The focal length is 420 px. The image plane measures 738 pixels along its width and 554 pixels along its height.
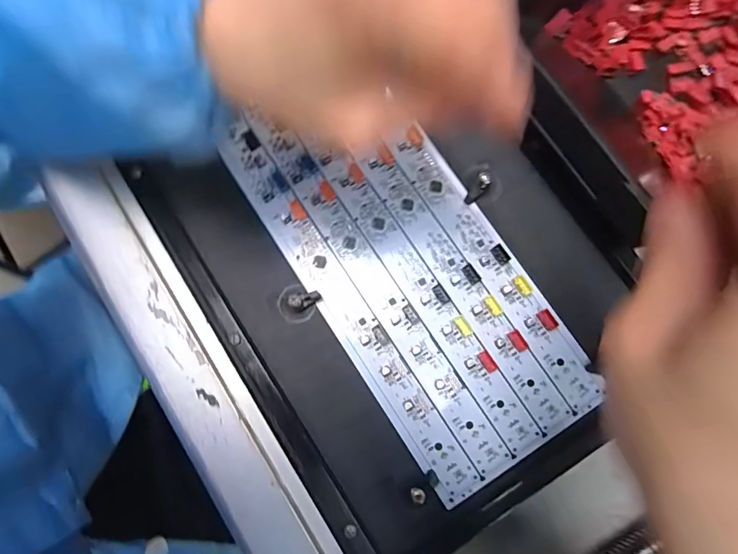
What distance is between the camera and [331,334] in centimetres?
26.0

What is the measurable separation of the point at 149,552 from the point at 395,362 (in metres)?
0.313

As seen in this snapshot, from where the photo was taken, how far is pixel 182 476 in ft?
1.257

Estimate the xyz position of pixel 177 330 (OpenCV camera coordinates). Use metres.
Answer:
(-0.115, 0.032, 0.252)

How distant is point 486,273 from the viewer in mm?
263

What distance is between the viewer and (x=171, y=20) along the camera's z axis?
0.447 ft

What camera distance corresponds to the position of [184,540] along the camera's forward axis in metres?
0.398

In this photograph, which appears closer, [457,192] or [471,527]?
[471,527]

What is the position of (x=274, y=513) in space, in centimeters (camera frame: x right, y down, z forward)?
(-5.3, 13.2, 23.3)

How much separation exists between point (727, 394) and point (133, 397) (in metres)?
0.440

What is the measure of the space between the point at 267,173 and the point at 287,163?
1.5cm

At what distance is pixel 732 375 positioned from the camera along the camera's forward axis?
90mm

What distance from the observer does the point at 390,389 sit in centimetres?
25.3

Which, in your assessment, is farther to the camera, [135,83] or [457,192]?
[457,192]

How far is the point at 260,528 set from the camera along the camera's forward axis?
0.233 meters

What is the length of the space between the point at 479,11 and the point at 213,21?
0.084 meters

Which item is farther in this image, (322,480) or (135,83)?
(322,480)

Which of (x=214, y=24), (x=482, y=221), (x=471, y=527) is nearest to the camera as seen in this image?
(x=214, y=24)

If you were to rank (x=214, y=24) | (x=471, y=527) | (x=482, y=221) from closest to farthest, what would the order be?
(x=214, y=24) → (x=471, y=527) → (x=482, y=221)

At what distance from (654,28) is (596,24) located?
1.57 inches

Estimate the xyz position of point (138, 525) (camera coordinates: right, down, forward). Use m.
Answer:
(-0.202, 0.217, 0.366)

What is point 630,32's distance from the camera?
0.265m

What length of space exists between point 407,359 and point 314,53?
17.8cm
